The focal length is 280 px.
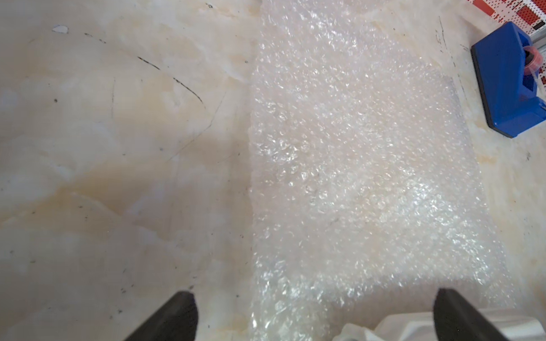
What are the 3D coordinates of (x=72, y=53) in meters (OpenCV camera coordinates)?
(-0.115, -0.065, 0.179)

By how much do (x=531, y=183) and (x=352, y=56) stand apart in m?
0.354

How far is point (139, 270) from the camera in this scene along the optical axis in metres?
0.165

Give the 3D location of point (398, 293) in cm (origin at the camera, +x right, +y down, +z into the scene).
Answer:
(10.3, 9.2, 22.4)

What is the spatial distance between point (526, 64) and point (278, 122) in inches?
16.11

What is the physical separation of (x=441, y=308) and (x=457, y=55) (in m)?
0.441

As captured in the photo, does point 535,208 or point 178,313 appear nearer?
point 178,313

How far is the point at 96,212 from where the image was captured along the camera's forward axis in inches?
6.46

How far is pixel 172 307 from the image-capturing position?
9.5 centimetres

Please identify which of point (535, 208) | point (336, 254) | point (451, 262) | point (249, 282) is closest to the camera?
point (249, 282)

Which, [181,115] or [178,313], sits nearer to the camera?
[178,313]

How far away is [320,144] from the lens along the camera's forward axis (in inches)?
9.14

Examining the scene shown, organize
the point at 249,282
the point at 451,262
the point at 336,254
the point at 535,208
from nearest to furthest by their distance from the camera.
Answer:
the point at 249,282 → the point at 336,254 → the point at 451,262 → the point at 535,208

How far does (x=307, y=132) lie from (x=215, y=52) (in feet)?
0.299

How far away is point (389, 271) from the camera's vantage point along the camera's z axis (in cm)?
22.6

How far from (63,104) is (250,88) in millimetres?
111

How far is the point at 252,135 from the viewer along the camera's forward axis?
0.211 m

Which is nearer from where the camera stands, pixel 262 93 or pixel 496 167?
pixel 262 93

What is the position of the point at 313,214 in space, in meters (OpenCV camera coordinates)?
(0.032, 0.030, 0.212)

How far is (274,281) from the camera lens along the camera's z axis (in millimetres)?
189

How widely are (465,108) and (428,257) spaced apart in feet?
0.759

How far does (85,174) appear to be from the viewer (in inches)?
6.54

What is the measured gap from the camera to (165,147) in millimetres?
186
